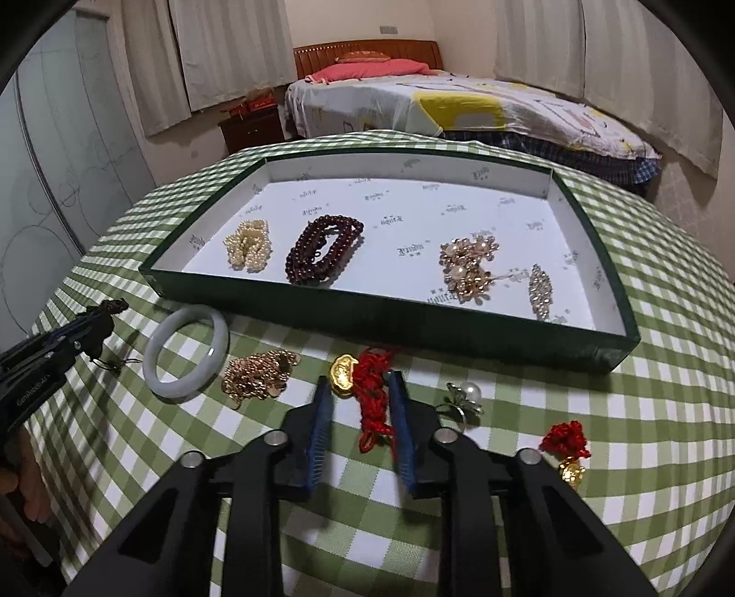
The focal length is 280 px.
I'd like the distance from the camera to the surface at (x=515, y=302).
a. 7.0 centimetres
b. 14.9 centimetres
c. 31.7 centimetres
b.
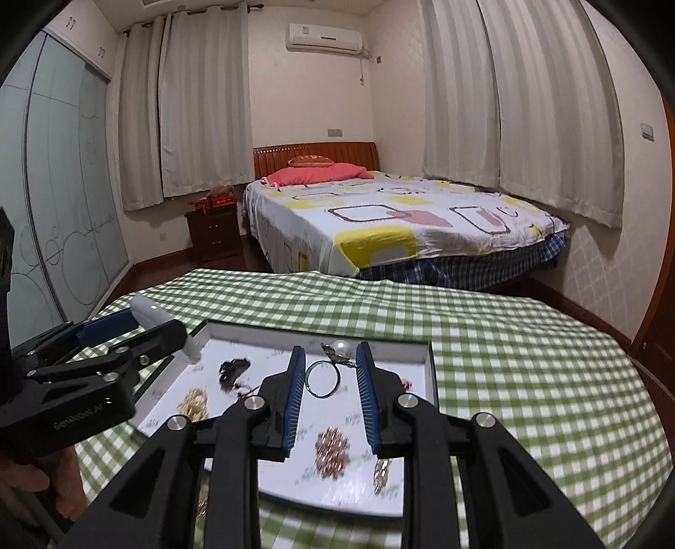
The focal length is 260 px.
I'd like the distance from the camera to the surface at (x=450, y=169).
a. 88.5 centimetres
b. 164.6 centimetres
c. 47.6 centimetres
b.
